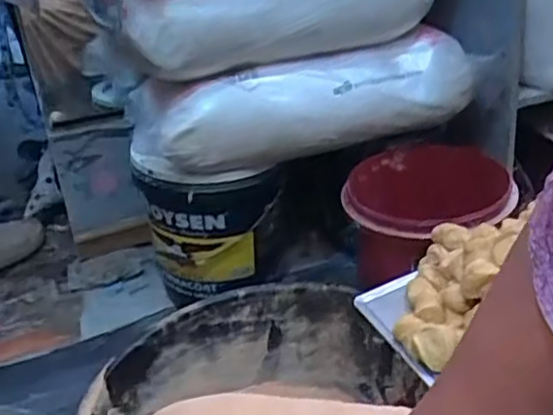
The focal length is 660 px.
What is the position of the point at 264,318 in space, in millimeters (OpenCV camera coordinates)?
(-20, 193, 1147)

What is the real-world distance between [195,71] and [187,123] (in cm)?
8.6

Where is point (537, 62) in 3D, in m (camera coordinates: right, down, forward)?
(0.478, -0.265, 1.181)

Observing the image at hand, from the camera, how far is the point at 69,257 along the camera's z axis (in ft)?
5.219

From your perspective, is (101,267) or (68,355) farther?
(101,267)

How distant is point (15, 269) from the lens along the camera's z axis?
1.568 meters

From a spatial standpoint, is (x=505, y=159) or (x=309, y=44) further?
(x=505, y=159)

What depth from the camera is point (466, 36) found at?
3.767 feet

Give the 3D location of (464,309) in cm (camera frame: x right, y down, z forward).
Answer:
(21.6, 11.8, 74.7)

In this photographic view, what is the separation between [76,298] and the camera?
148.7cm

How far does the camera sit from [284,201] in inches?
47.54

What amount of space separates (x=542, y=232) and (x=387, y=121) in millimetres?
905

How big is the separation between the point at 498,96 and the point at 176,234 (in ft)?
2.155

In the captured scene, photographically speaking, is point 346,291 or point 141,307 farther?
point 141,307

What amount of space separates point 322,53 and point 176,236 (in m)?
0.445

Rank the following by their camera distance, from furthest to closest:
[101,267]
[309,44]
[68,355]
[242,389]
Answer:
1. [101,267]
2. [68,355]
3. [242,389]
4. [309,44]

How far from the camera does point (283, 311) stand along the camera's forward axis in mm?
1144

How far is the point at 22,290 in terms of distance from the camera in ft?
5.047

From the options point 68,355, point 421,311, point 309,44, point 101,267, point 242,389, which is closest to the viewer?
point 421,311

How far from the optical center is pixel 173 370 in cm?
109.9

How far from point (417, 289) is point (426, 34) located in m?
0.525

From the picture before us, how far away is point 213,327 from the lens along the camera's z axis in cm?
112.9

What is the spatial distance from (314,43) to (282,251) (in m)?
0.454
